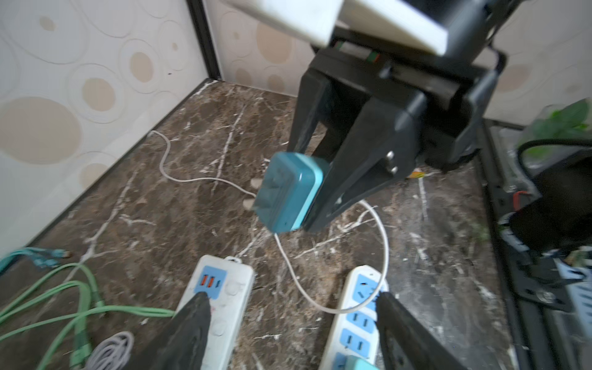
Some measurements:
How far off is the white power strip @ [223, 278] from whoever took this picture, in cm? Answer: 27.9 centimeters.
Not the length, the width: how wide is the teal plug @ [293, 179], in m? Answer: 0.029 meters.
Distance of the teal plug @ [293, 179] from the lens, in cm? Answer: 10.3 centimeters.
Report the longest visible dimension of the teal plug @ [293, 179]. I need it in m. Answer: 0.044 meters.
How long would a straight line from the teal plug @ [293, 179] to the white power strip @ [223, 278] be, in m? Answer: 0.233 meters.
